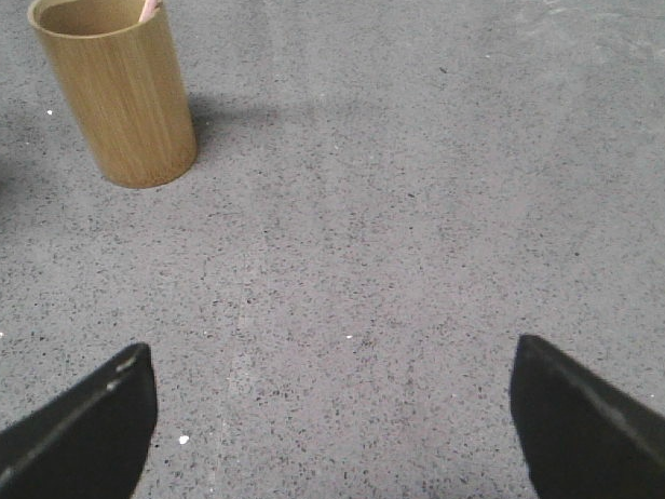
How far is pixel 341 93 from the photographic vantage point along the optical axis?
0.496 meters

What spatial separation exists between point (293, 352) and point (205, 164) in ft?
0.606

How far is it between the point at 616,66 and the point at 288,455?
485 millimetres

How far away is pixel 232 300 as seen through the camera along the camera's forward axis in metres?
0.354

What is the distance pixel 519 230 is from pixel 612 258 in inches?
2.54

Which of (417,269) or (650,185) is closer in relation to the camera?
(417,269)

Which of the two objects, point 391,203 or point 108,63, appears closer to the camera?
point 108,63

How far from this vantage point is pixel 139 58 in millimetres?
332

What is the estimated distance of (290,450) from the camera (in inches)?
11.63

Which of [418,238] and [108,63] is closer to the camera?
[108,63]

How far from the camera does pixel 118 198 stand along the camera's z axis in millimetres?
408

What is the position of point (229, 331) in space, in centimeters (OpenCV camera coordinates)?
(-6.6, 5.2, 34.0)

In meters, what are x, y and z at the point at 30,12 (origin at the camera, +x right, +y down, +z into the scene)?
(-0.189, -0.148, 0.331)

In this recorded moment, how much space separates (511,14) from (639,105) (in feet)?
0.599

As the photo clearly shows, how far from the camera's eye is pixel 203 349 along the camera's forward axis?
33.2 cm

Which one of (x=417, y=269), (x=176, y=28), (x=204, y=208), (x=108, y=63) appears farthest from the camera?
(x=176, y=28)

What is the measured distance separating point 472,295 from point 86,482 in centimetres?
30.5

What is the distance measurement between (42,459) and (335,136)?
40.7 centimetres

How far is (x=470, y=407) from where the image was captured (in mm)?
312

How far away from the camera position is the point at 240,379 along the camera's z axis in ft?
1.052

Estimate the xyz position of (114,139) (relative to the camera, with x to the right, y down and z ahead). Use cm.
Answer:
(-15.2, -7.7, 37.2)

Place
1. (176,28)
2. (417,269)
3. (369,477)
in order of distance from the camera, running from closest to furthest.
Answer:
(369,477) < (417,269) < (176,28)

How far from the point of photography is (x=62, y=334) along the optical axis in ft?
1.107
